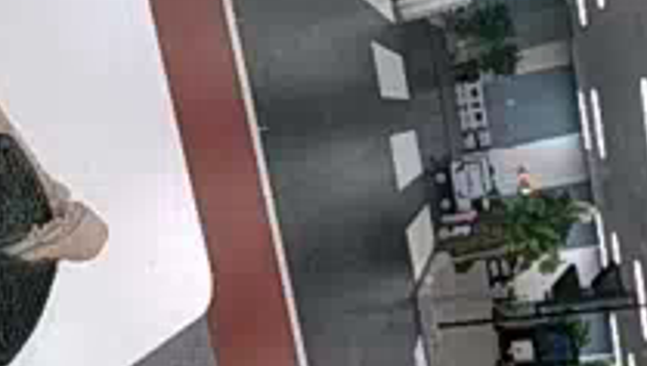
camera-to-point at (468, 277) distance ... 9.82m.
camera-to-point at (246, 41) distance ... 3.44m.
camera-to-point at (549, 7) distance ... 12.79m.
camera-to-point at (564, 336) distance ... 13.03m.
camera-to-point at (208, 355) distance ... 2.37m.
camera-to-point at (243, 88) distance ... 3.26m.
